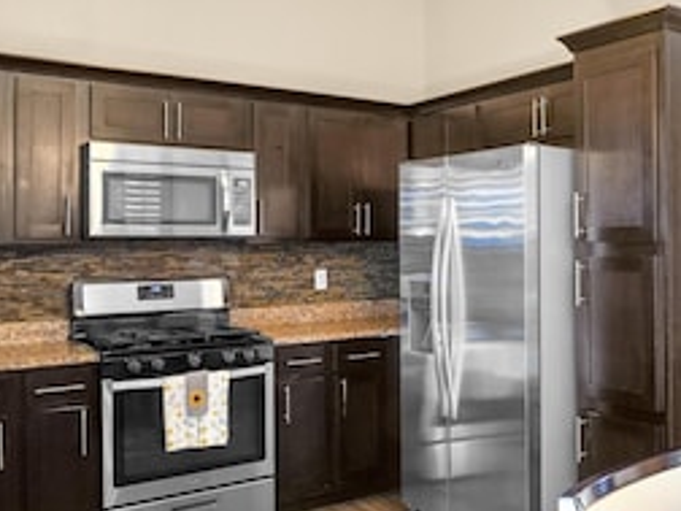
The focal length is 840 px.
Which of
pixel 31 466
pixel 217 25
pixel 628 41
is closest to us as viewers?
pixel 628 41

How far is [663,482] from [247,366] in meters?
2.77

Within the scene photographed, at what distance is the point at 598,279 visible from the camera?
10.7 feet

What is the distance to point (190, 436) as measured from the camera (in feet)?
12.8

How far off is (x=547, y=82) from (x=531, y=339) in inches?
50.8

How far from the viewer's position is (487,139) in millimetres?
4280

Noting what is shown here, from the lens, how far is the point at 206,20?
182 inches

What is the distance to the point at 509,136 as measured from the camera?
4.13 meters

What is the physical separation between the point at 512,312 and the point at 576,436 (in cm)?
59

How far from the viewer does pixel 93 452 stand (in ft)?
12.5

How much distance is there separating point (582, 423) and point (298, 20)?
2.80 meters

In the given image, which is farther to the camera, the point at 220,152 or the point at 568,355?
the point at 220,152

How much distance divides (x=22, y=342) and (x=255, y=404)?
1.09 meters

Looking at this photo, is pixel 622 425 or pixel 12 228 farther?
pixel 12 228

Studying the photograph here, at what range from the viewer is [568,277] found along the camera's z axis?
11.1ft

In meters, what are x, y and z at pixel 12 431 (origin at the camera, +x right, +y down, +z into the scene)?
(-1.26, 0.69, 3.67)

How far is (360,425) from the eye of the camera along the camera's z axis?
4.45 m

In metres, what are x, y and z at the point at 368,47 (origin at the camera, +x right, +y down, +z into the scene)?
(0.19, -1.25, 5.08)

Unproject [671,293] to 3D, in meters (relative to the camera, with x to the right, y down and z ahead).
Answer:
(1.23, 0.14, 2.98)

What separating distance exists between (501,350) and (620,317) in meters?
0.54

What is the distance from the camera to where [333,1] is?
4944mm

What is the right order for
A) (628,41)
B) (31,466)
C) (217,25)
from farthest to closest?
(217,25) → (31,466) → (628,41)

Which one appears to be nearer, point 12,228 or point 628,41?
point 628,41
